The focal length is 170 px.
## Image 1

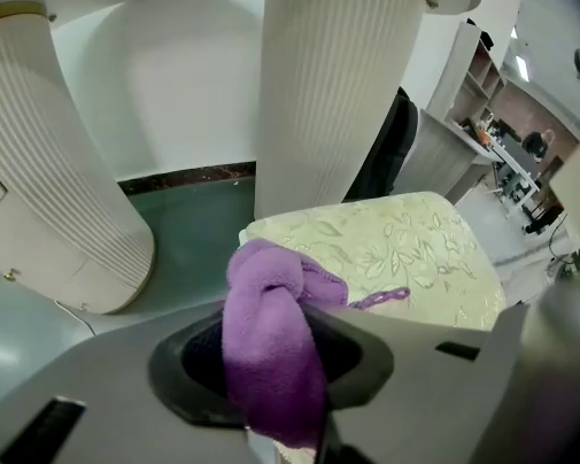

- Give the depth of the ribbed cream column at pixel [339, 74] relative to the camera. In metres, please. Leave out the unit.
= 0.199
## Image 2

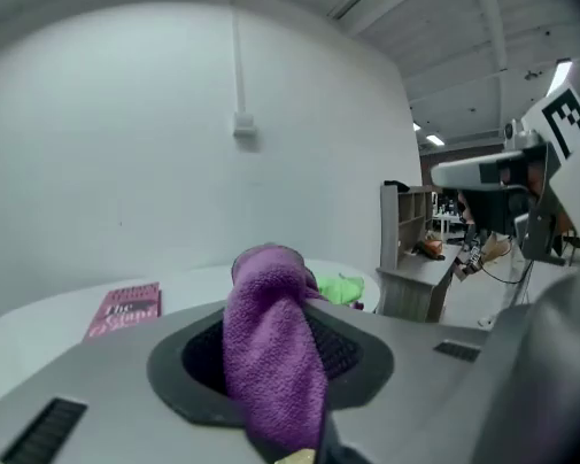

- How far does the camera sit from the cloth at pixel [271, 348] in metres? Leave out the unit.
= 0.077
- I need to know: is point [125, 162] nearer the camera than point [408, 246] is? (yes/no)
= yes
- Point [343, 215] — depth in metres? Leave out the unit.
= 0.997
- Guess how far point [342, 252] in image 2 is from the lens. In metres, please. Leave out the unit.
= 1.037
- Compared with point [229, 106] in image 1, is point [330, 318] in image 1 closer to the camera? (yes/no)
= yes
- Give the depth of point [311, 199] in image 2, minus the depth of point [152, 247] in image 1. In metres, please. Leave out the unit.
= 0.364
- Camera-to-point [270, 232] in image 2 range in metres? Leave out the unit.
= 0.767
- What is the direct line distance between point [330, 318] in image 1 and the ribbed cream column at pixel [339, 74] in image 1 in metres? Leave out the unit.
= 0.307
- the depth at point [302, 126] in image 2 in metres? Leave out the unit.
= 0.783
